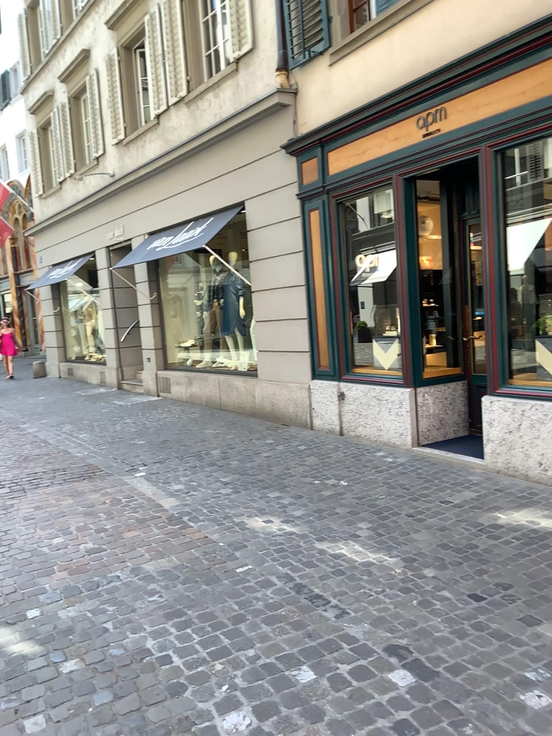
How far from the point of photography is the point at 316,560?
3.75 meters

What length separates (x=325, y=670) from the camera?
2621 mm

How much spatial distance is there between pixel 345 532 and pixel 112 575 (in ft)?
5.07

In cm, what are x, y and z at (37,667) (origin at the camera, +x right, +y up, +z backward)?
(-109, -136, -278)

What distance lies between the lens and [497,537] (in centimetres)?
394

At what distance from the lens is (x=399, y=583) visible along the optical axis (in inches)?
134

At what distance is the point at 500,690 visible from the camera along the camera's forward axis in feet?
8.05

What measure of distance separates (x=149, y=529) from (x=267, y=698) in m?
2.17

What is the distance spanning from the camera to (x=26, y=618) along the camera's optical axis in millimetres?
3242

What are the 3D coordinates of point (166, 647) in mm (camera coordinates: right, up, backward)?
(-512, -1304, -2848)

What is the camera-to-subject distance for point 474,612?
306 centimetres

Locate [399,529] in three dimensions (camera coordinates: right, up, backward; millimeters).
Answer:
(836, -1113, -4188)

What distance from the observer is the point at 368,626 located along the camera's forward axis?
9.68ft

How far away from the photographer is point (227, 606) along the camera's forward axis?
3207 millimetres
